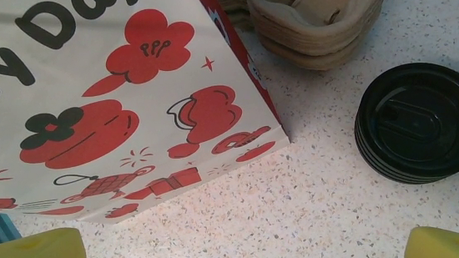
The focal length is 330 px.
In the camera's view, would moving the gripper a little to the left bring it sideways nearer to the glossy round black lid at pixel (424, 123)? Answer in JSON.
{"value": "no"}
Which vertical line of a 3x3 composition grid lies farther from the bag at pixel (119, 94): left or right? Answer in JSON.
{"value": "right"}
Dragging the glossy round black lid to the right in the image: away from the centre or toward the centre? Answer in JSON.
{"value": "away from the centre"}
